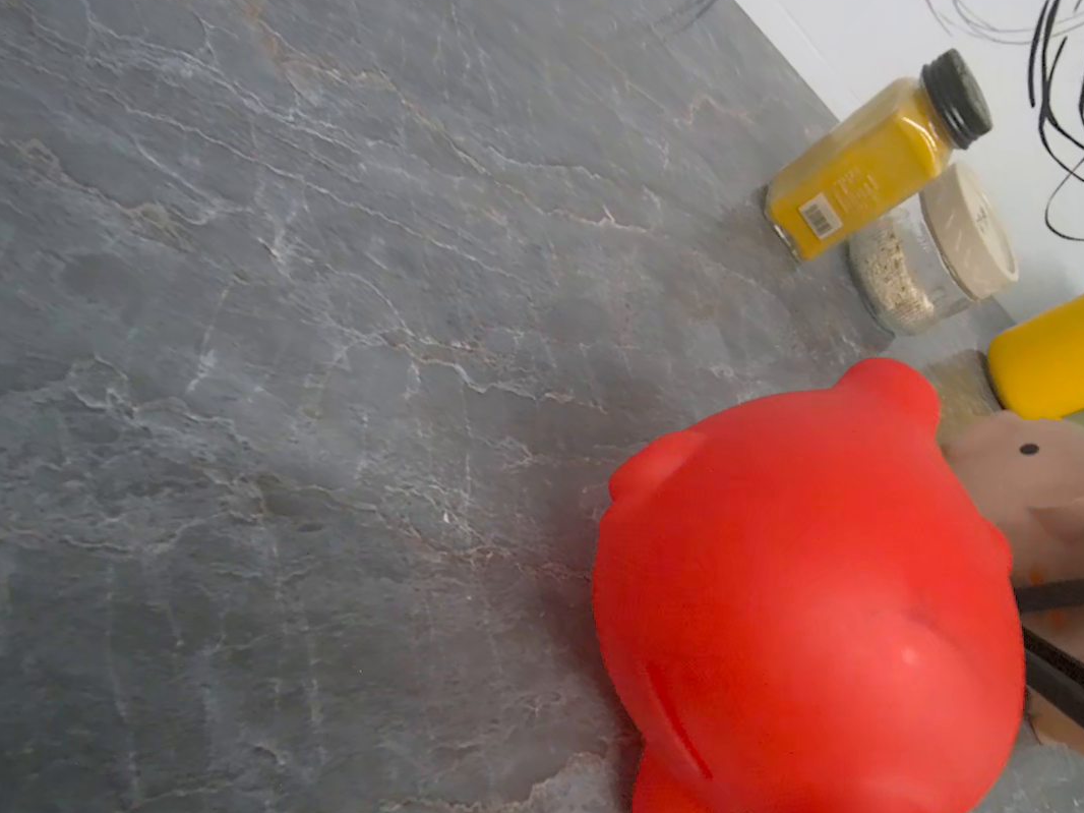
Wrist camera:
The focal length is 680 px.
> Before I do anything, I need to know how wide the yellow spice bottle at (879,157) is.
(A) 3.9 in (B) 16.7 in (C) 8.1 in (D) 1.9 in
(D) 1.9 in
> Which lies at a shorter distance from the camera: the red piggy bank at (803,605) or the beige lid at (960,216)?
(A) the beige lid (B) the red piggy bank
(B) the red piggy bank
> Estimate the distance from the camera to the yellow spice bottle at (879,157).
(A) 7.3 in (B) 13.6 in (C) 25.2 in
(B) 13.6 in
